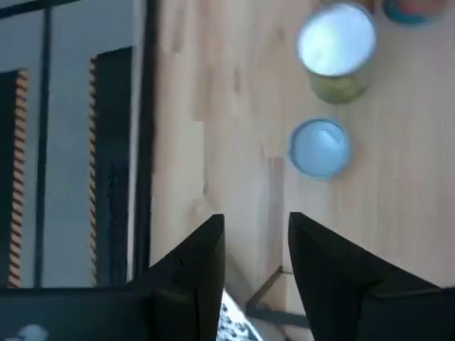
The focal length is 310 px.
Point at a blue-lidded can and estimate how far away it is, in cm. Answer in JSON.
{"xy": [320, 143], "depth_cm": 31.9}
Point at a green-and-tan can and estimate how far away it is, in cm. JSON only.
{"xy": [336, 36], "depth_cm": 27.5}
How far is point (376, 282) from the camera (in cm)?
6.0
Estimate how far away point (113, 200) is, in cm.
88.8
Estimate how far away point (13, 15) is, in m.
2.00
